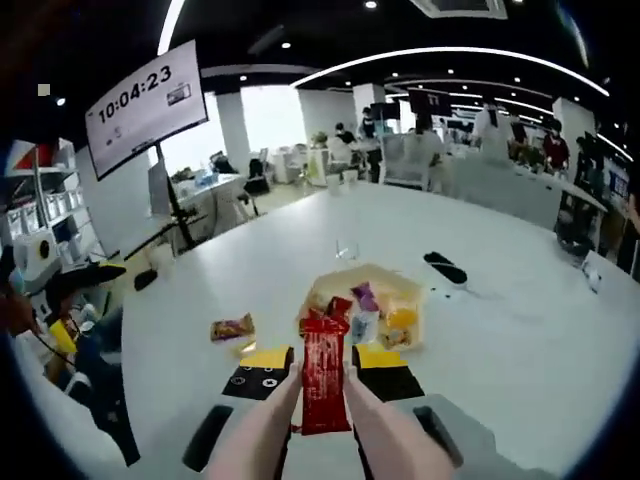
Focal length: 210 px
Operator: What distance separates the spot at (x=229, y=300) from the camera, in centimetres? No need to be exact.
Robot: 41 centimetres
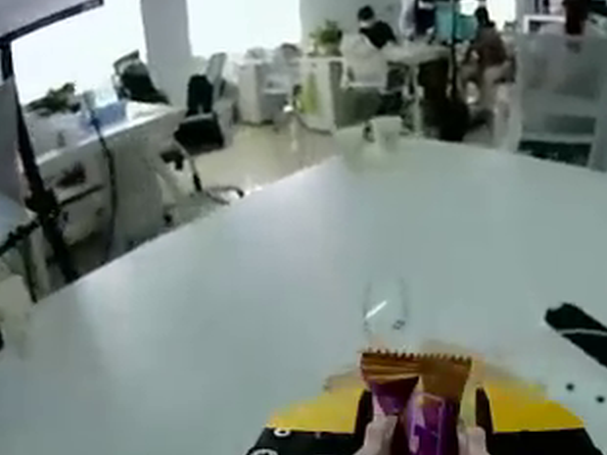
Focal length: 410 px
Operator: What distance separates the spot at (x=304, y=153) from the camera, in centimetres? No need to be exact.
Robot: 358 centimetres
